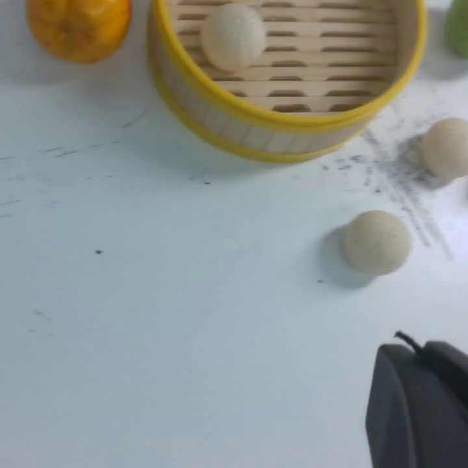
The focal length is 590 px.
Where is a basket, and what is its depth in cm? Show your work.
Location: (342, 82)
Endpoints: (154, 81), (408, 81)
Size in the image = 408 − 154 = 254 px
Actual size ≈ 19.9 cm
Distance = focal length × actual size ÷ size in the image = 590 × 19.9 ÷ 254 = 46.2 cm
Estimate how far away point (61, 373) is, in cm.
41.6
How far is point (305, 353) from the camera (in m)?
0.449
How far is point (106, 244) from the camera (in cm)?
45.1
